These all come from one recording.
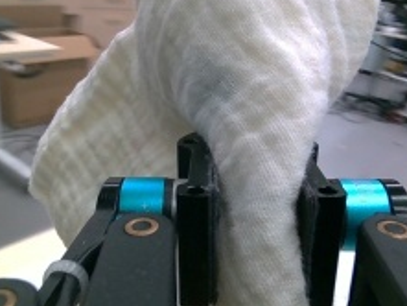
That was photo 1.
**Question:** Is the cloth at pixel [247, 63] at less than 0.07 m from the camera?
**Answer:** No

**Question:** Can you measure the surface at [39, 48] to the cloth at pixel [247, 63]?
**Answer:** ~1.614 m

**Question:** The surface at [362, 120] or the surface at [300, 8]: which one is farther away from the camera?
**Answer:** The surface at [362, 120]

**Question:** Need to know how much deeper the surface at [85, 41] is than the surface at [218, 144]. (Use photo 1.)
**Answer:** ~2.322 m

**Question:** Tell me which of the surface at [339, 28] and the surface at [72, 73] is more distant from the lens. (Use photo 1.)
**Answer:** The surface at [72, 73]

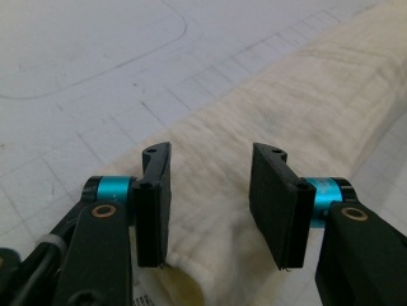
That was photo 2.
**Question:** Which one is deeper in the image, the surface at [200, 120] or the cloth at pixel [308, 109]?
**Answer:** The cloth at pixel [308, 109]

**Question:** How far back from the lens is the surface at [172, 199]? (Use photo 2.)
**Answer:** ~0.109 m

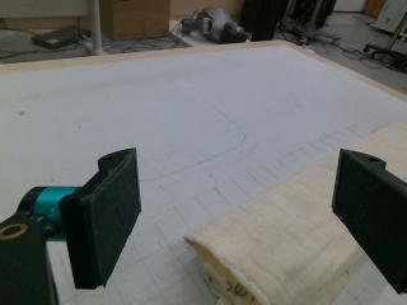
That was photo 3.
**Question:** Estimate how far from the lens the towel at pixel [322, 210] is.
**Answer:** ~0.192 m

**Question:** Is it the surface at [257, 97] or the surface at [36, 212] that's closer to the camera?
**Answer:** The surface at [36, 212]

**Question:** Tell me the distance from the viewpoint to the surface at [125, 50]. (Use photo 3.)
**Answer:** ~2.124 m

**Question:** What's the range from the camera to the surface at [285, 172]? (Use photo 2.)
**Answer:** ~0.083 m

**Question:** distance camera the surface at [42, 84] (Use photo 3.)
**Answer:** ~0.315 m

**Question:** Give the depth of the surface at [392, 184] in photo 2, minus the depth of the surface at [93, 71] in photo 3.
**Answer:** -0.195 m

